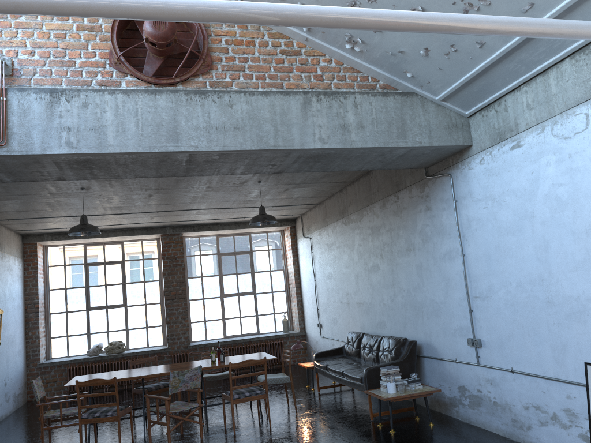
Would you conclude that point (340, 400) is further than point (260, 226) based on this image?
No

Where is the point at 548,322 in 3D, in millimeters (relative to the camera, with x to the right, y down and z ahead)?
(2540, 1017, 5137)

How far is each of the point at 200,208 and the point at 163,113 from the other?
601 centimetres

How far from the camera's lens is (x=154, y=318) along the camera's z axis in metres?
13.6

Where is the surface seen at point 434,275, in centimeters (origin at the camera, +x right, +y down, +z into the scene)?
(195, 76, 720)

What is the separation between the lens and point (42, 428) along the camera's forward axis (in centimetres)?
729

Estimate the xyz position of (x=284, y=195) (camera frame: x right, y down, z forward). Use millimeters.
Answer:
(-233, -544, 10608)

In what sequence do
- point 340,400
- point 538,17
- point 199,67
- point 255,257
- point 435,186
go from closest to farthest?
point 538,17 < point 199,67 < point 435,186 < point 340,400 < point 255,257

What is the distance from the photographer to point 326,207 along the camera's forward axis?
11506 millimetres

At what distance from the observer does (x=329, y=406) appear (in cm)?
832

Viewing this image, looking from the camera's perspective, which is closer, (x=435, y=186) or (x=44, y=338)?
(x=435, y=186)

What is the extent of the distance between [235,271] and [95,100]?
9591mm

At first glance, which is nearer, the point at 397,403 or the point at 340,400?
the point at 397,403

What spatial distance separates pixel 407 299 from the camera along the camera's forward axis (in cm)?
801

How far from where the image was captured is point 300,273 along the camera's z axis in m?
13.9

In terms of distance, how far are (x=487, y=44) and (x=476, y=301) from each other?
3035 millimetres

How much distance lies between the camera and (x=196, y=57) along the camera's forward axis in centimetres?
586

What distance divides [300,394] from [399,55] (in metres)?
6.46

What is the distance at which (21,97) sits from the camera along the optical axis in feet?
16.2

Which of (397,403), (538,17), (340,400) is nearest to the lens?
(538,17)

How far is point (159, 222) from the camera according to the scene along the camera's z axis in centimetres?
1241

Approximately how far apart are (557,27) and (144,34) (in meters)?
4.05

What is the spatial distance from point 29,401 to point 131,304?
317 centimetres
